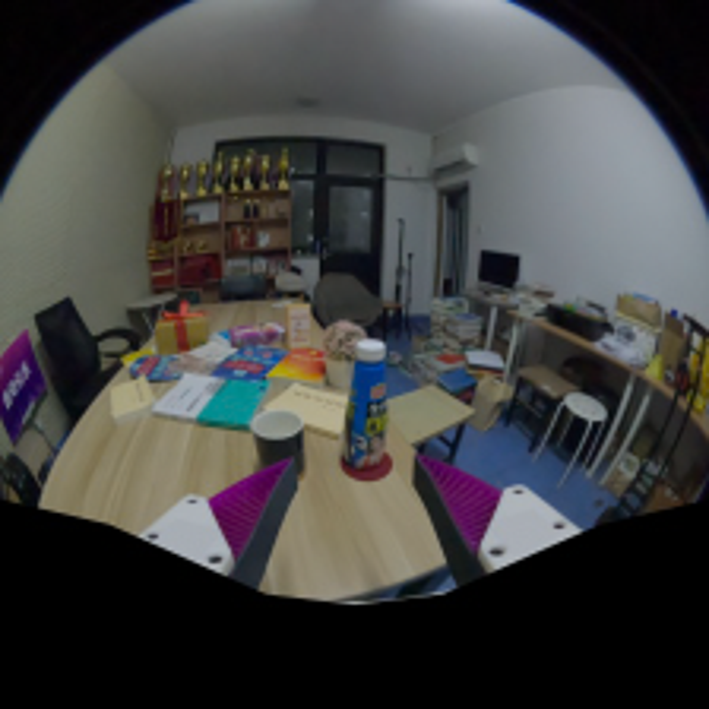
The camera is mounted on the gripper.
Tell me the distance between the camera and the cylindrical blue-labelled bottle. 0.42 m
Can you see a smooth pale wooden worktop? (Y/N) Y
